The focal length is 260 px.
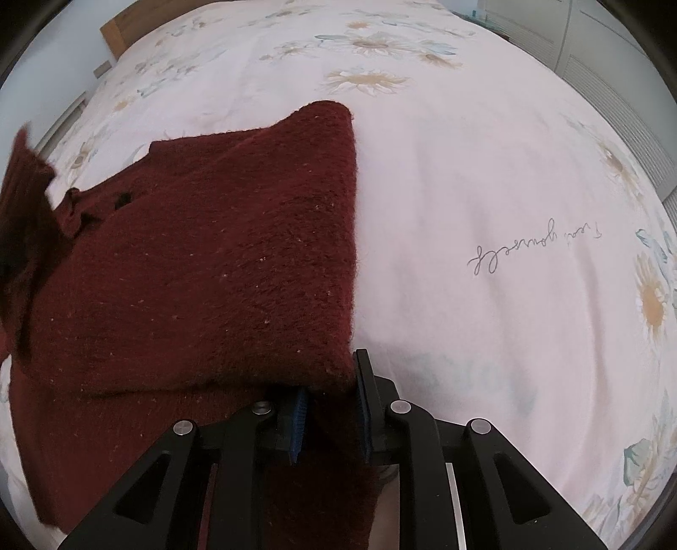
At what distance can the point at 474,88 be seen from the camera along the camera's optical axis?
185mm

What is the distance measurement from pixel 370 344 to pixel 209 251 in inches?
3.66

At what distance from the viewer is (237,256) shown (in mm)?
109

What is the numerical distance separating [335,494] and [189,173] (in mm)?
220

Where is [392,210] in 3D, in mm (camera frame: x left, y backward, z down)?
(-33, -140, -45)

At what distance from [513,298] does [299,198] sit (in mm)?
119

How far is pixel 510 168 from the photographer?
143mm

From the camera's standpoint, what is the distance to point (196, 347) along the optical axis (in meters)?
0.10

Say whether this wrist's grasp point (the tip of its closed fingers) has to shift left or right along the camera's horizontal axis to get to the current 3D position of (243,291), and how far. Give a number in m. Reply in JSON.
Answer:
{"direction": "left", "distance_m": 0.037}

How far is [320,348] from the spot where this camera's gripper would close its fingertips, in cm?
4.6

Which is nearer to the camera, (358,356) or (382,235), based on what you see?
(358,356)

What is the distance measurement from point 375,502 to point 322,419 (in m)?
0.05

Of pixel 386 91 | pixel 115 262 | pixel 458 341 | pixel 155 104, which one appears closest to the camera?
pixel 458 341

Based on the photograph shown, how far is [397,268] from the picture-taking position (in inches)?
5.07

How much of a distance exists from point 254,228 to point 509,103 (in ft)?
0.94

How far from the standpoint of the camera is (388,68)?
20.7 cm

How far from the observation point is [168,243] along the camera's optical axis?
0.435 feet

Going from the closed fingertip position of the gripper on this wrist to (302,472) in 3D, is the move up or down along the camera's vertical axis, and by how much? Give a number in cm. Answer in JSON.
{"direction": "down", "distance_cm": 4.3}

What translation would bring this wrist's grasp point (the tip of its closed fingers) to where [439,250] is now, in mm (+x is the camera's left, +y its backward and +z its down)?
(-54, 0, -57)

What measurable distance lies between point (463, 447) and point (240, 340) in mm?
86

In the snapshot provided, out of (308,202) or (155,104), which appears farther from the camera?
(155,104)

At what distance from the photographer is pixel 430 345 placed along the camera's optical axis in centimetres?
11.4

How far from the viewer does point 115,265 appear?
134 mm

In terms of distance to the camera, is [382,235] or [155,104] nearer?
[382,235]

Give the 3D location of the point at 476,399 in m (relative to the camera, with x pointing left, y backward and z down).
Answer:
(-0.067, -0.102, 0.052)

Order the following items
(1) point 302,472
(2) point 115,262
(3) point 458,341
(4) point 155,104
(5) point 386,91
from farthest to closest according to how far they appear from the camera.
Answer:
(4) point 155,104, (5) point 386,91, (2) point 115,262, (3) point 458,341, (1) point 302,472

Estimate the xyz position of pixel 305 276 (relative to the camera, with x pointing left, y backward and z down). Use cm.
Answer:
(1.1, -9.8, -0.5)
